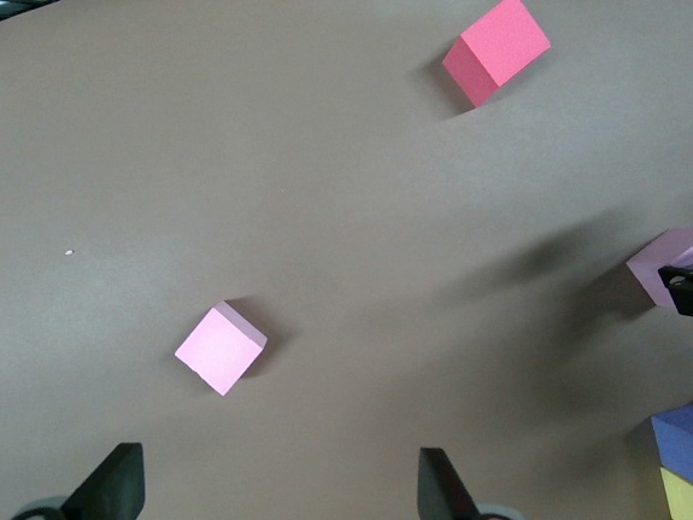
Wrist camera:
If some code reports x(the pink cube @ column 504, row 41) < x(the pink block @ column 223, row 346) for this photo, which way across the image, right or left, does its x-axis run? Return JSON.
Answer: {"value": "left"}
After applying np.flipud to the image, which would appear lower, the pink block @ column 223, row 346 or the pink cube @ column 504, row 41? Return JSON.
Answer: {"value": "the pink cube"}
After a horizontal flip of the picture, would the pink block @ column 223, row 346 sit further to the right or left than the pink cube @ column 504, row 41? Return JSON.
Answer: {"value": "right"}
